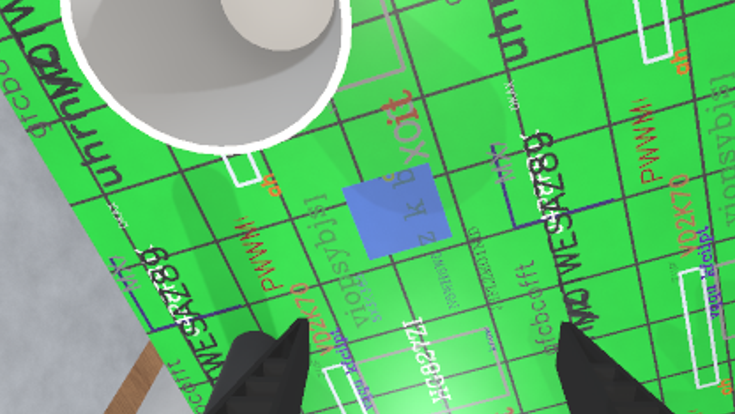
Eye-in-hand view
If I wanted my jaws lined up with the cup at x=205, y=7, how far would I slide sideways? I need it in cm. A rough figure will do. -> 10 cm to the left.
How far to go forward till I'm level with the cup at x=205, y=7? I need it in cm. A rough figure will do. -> Around 13 cm.
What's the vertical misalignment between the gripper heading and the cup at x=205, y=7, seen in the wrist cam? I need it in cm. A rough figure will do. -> 8 cm up.
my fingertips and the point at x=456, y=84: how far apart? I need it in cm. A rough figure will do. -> Around 15 cm.
